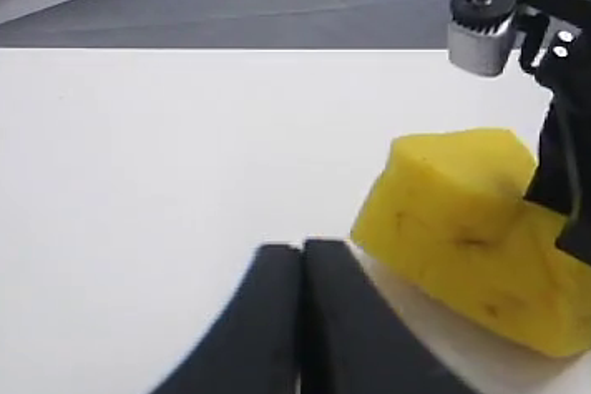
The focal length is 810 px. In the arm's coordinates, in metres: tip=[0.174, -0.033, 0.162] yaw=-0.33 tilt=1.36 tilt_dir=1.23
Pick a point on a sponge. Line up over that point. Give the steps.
Sponge: at (542, 290)
Going straight down, the gripper lands: below the picture
Offset right in the picture ~ 0.120 m
Offset up in the picture ~ 0.183 m
Picture right, in the arm's axes = (cos(yaw), sin(yaw)) = (cos(-0.33), sin(-0.33)) = (0.946, -0.324)
Picture up, in the arm's axes = (-sin(yaw), cos(yaw)) = (0.324, 0.946)
Move = offset right * picture right + offset up * picture up = 0.120 * (0.946, -0.324) + 0.183 * (0.324, 0.946) = (0.173, 0.134) m
New position = tip + move = (0.174, -0.033) + (0.173, 0.134) = (0.347, 0.101) m
Distance to move = sqrt(0.173**2 + 0.134**2) = 0.219 m
Already lined up (within 0.02 m)? 0.219 >= 0.02, so no
